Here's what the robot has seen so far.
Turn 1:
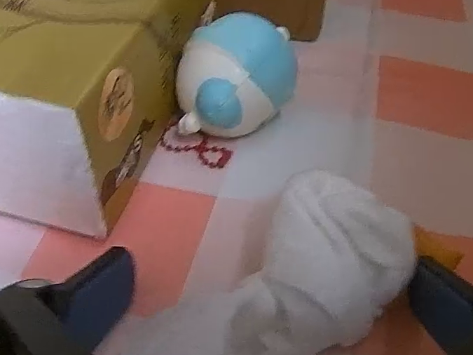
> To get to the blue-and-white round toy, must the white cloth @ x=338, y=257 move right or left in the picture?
Left
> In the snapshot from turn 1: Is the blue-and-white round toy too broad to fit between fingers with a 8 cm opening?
No
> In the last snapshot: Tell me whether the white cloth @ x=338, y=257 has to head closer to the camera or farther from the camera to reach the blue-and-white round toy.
Farther
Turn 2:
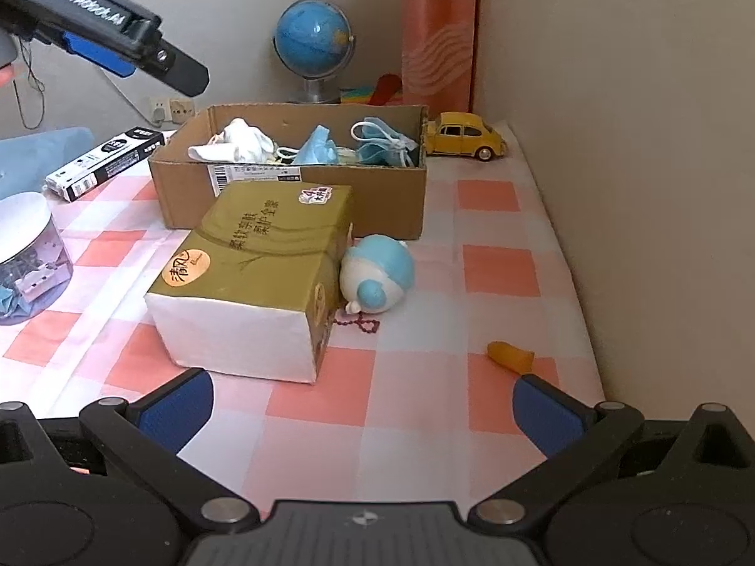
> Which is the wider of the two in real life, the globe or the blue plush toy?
The globe
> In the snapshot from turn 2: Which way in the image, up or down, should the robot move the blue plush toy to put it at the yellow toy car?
Up
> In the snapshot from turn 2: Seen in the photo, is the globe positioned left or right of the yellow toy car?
Left
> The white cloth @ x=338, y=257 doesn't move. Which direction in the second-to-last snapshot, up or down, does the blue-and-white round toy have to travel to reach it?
Down
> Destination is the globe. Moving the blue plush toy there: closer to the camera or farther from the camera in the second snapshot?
Farther
